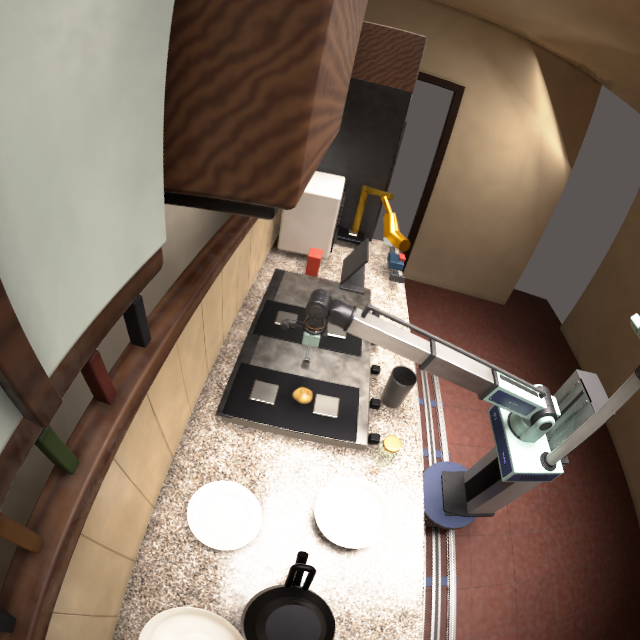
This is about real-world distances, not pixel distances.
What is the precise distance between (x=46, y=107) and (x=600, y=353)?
4378 millimetres

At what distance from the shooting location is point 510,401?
1.015 meters

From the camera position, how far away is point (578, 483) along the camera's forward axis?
6.429 feet

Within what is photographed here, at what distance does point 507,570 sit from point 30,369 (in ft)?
8.021

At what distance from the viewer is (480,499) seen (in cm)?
145.8

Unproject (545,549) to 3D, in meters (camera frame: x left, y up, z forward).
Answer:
(-1.565, -1.593, 1.542)

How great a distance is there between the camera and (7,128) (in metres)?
0.132

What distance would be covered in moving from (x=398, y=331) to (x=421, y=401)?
1.643m

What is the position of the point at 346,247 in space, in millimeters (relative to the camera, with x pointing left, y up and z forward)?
(-174, 477, 2152)

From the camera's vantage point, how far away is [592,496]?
1859 mm

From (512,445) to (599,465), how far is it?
89.66 inches

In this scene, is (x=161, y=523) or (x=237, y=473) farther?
(x=237, y=473)

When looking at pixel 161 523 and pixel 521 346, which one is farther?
pixel 521 346

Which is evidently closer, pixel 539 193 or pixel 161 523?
pixel 161 523

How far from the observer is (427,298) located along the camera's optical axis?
3.544 metres

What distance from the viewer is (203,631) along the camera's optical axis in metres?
0.546

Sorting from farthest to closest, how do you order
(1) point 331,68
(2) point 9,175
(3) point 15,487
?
(3) point 15,487 → (1) point 331,68 → (2) point 9,175

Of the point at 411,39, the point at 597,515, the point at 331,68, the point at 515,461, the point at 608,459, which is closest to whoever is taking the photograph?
the point at 331,68

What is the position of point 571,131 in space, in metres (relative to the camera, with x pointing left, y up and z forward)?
(-2.572, 1.928, 2.327)

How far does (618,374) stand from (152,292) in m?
4.154

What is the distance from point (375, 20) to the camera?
206.7 cm

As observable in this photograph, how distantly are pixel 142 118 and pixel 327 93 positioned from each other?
344 millimetres

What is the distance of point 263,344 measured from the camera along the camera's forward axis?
1313mm
